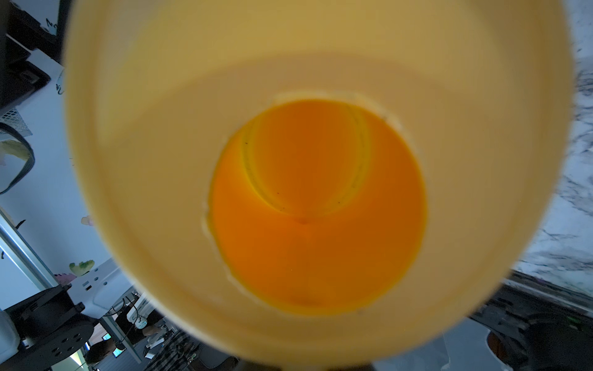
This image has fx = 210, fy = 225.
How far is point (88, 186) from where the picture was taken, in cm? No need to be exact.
Roughly 7 centimetres from the viewpoint.
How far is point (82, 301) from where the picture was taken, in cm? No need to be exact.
Roughly 33 centimetres from the viewpoint.
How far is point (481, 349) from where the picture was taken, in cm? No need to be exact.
Roughly 32 centimetres from the viewpoint.
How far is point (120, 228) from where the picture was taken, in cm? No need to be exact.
Roughly 6 centimetres from the viewpoint.
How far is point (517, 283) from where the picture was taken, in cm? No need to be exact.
Roughly 26 centimetres from the viewpoint.
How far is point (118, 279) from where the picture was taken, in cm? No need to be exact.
Roughly 36 centimetres from the viewpoint.
